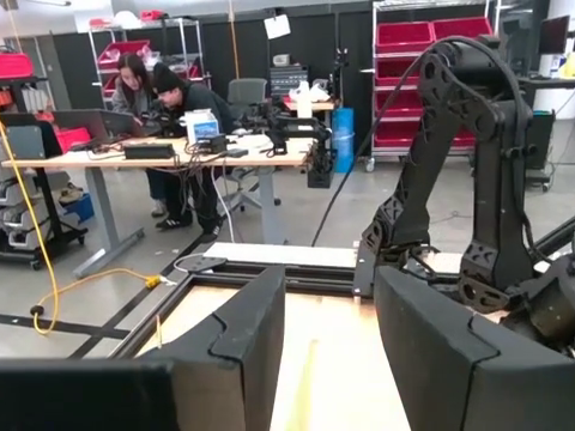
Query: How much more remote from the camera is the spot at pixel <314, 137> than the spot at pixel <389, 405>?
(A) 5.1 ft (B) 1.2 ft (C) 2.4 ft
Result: (A) 5.1 ft
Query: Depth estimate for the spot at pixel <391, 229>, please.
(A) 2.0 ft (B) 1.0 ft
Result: (A) 2.0 ft
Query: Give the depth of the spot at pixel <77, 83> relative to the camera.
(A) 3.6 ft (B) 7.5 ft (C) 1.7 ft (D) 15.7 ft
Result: (D) 15.7 ft
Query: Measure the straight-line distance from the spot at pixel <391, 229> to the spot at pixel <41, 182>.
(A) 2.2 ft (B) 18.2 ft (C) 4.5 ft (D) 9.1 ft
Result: (D) 9.1 ft
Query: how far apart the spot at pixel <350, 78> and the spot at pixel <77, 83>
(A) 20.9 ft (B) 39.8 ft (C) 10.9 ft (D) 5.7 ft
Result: (C) 10.9 ft
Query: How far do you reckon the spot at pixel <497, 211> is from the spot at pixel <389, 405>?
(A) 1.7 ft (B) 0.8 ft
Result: (B) 0.8 ft
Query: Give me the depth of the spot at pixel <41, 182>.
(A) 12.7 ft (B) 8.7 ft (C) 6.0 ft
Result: (B) 8.7 ft
